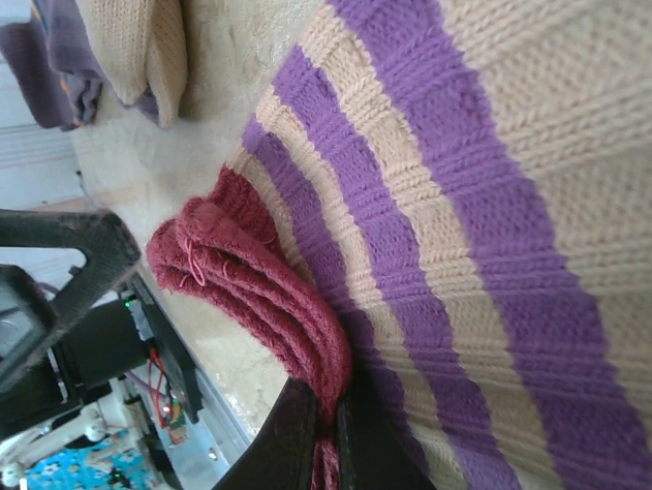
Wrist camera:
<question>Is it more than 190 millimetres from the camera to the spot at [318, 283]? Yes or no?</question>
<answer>no</answer>
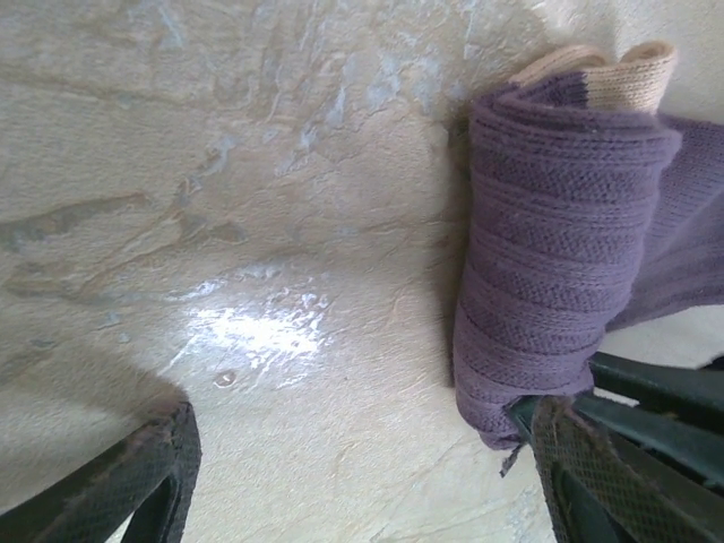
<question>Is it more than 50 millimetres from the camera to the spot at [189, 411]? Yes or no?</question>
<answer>yes</answer>
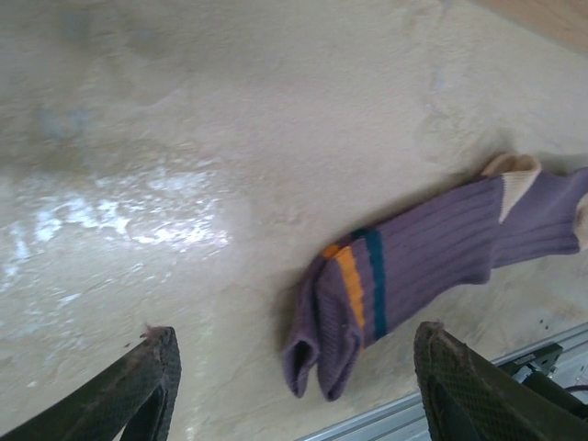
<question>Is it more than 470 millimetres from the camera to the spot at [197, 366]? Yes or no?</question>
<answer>no</answer>
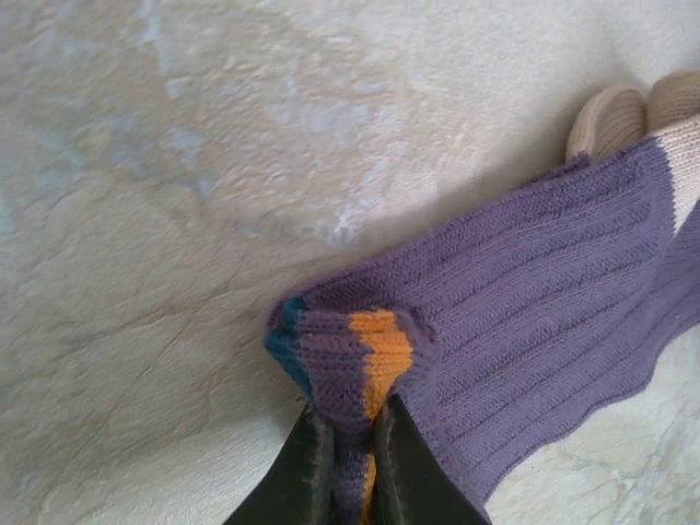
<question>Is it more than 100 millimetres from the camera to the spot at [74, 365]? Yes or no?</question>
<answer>no</answer>
